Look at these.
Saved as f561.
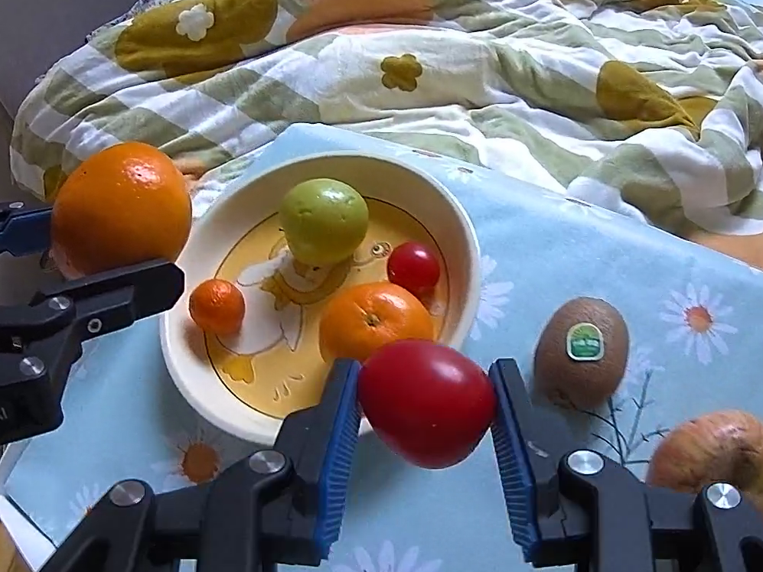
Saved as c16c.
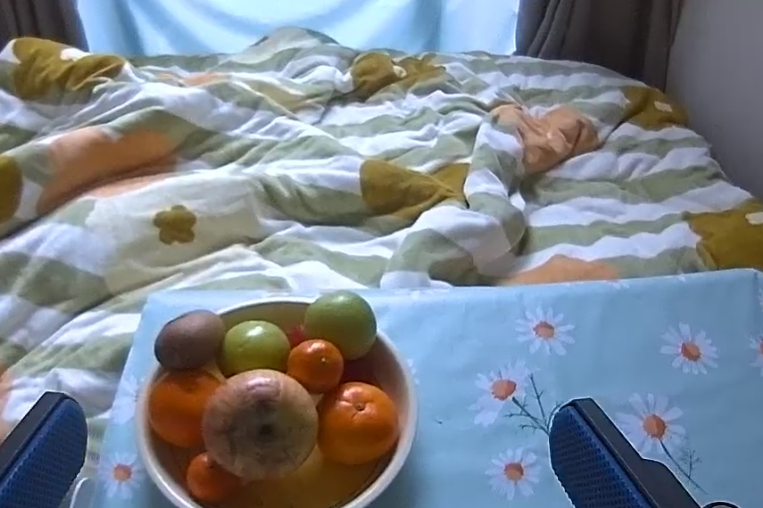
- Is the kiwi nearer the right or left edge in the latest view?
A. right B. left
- B.
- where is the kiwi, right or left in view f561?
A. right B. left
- A.
